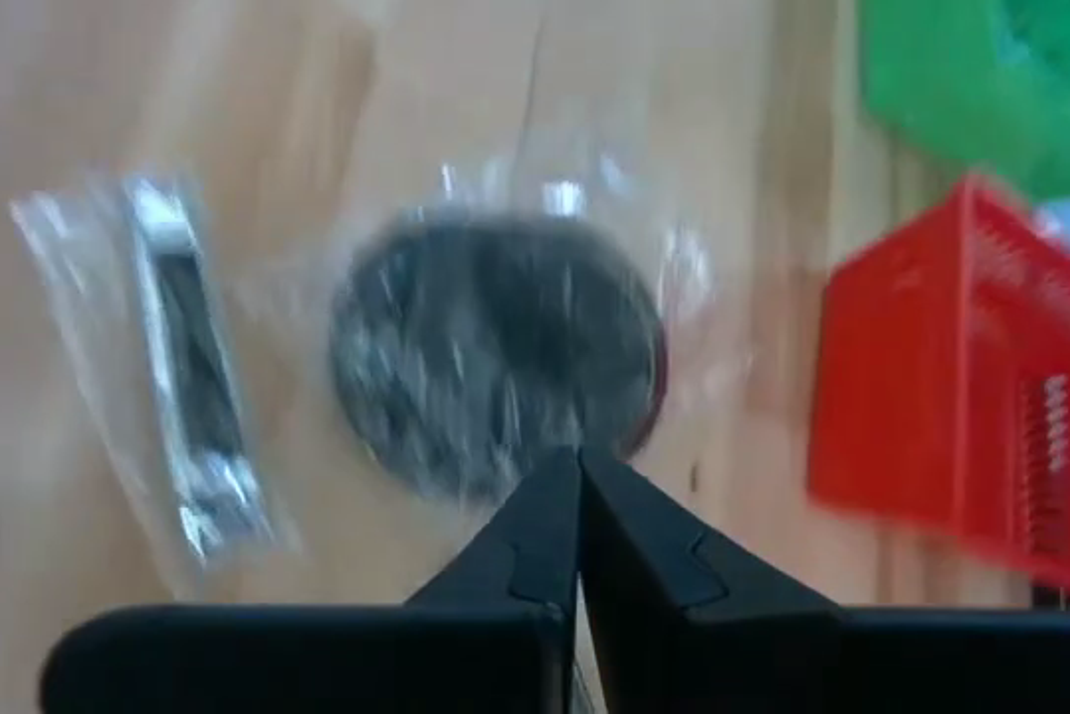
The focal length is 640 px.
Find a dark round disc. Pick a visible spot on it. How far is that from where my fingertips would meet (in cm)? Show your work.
Where the fingertips would meet: pixel (584, 475), depth ≈ 11.0 cm
Dark round disc: pixel (496, 348), depth ≈ 16.9 cm
Ahead = object depth - fingertip depth = 16.9 - 11.0 = 5.9 cm
Right of the fingertips ≈ -1.8 cm
Down from the fingertips ≈ -2.3 cm
Distance = √(ahead² + right² + down²) = √(5.9² + (-1.8)² + (-2.3)²) = 6.6 cm
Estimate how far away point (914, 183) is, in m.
0.28
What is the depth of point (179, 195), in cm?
14.1
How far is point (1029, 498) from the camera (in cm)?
27.2
